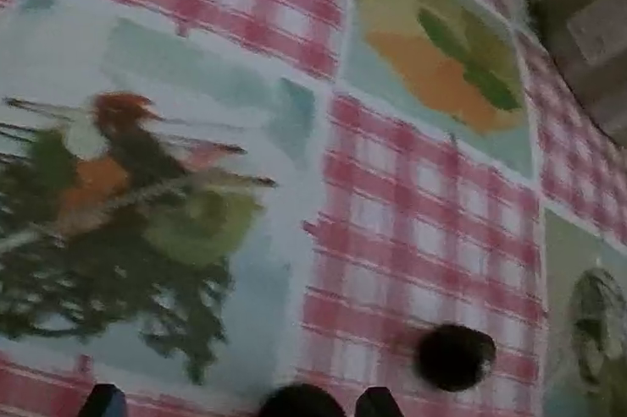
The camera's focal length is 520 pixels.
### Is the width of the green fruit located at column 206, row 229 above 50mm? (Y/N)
N.

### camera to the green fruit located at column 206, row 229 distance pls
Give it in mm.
158mm.

